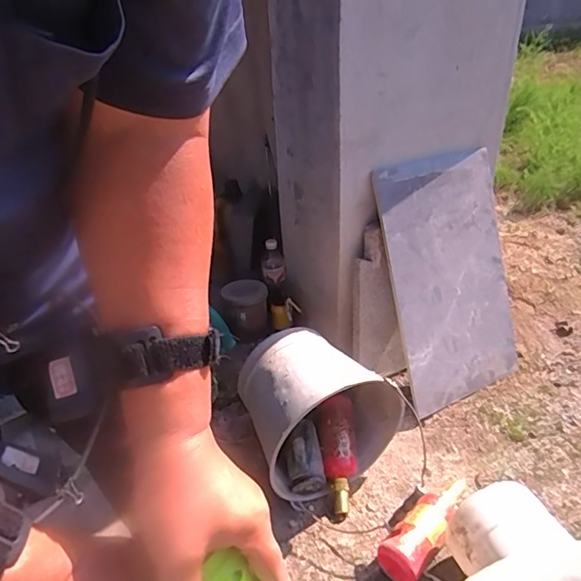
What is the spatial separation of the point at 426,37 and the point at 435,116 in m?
0.170

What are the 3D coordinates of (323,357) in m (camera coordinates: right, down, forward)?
(0.068, 0.139, 1.024)

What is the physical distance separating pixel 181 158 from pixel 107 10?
0.408ft

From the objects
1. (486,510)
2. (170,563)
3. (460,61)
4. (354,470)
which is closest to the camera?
(170,563)

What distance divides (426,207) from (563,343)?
60.4 cm

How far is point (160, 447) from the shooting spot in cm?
31.1

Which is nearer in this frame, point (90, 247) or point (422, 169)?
point (90, 247)

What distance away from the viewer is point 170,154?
1.016ft

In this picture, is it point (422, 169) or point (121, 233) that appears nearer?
point (121, 233)

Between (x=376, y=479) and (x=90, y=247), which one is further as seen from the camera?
(x=376, y=479)

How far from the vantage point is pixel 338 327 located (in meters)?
1.239

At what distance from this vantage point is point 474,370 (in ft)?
4.044

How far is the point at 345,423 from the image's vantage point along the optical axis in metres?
1.047

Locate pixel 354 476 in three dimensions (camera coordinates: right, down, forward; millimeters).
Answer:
(133, 389, 1033)

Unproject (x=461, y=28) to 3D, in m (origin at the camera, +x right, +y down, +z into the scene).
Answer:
(0.374, -0.572, 1.081)

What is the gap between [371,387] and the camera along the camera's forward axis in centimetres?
108.9

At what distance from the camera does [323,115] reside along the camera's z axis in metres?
1.031

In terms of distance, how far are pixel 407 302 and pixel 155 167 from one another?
2.950ft

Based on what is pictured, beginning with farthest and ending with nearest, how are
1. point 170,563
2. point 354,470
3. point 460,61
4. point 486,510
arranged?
point 460,61
point 354,470
point 486,510
point 170,563

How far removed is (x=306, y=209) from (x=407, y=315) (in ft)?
1.156

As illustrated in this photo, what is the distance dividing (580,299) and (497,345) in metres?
0.494

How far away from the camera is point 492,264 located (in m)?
1.257

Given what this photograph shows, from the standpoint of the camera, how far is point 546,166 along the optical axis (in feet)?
6.823
